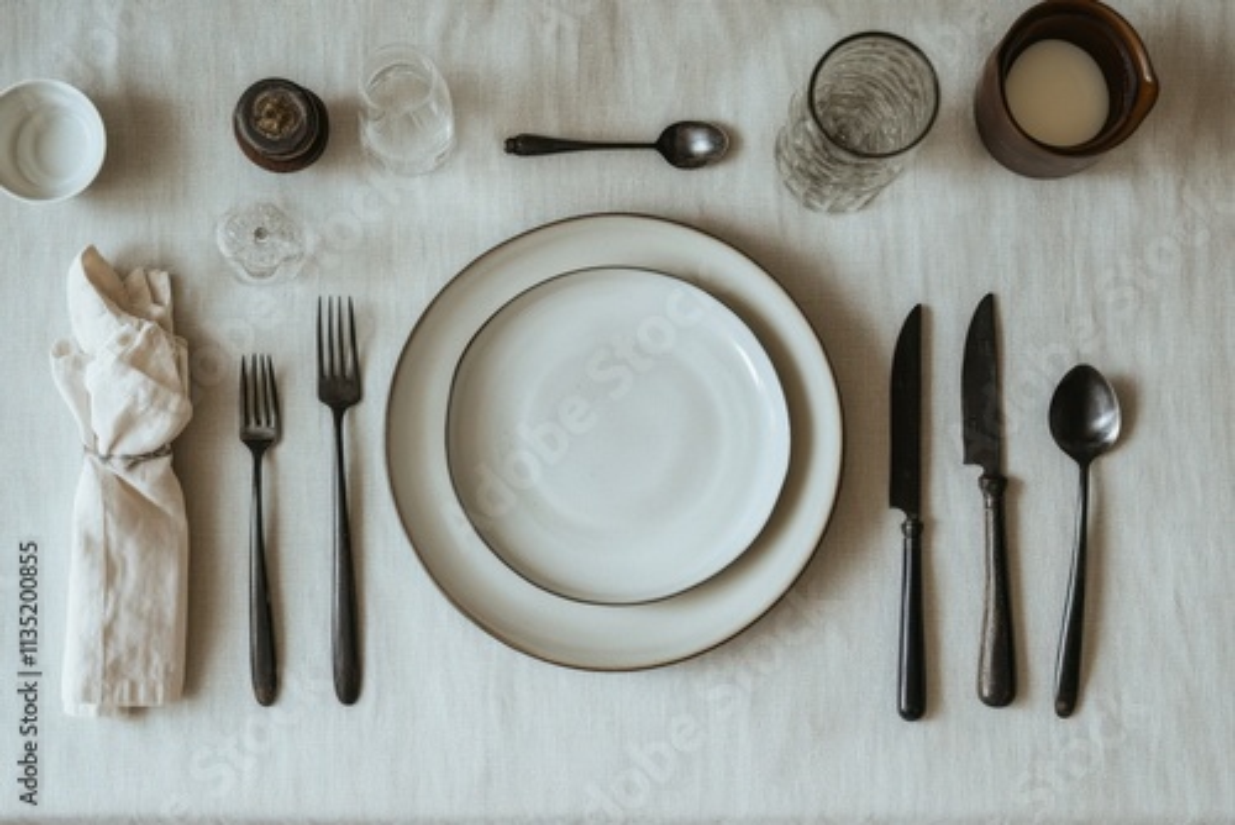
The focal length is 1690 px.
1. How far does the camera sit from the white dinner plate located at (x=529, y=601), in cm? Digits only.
91.6
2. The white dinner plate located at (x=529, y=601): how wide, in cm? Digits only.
24.9
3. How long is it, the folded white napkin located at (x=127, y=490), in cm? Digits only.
24.6
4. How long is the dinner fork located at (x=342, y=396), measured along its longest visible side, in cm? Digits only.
22.5
